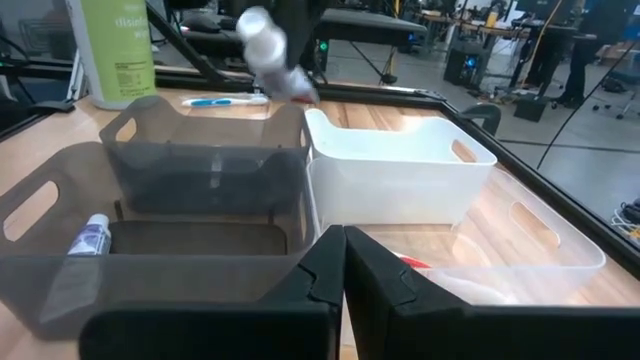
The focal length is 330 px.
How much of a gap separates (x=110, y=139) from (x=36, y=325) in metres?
0.175

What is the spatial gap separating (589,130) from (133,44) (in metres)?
5.134

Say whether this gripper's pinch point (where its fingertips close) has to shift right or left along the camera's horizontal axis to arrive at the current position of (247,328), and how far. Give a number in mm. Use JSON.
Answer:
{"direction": "left", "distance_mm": 18}

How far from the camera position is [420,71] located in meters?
5.357

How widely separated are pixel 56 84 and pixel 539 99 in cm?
474.5

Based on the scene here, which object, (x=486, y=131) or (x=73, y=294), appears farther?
(x=486, y=131)

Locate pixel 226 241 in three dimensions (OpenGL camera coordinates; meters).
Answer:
(-0.086, -0.056, -0.309)

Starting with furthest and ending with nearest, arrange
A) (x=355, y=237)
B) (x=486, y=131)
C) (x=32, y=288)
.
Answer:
1. (x=486, y=131)
2. (x=32, y=288)
3. (x=355, y=237)

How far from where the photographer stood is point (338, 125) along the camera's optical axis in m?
0.608

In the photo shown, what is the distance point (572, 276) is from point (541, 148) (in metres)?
3.795

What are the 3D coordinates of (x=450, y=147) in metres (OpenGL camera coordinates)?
(0.175, 0.047, -0.423)

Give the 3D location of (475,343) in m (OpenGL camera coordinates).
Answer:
(0.017, -0.017, -0.034)

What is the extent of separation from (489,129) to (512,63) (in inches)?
194.24

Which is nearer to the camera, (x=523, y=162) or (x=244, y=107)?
(x=523, y=162)

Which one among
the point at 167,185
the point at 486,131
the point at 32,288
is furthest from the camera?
the point at 486,131

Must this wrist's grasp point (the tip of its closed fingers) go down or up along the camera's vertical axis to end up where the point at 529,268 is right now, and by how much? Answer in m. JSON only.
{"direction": "down", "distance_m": 0.041}

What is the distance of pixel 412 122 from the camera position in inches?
26.55

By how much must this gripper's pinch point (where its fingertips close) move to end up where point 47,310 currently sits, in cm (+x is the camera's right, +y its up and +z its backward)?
(-17.4, -5.9, -8.5)

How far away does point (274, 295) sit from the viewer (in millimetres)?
61

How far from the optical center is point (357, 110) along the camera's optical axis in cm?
69.8

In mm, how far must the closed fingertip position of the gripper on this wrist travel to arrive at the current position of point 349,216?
238

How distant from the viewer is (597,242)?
0.372 metres

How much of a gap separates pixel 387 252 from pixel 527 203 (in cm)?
44.4

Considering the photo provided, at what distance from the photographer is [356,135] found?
1.430 ft

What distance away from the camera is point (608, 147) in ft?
11.668

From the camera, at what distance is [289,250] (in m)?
0.306

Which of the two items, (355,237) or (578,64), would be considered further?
(578,64)
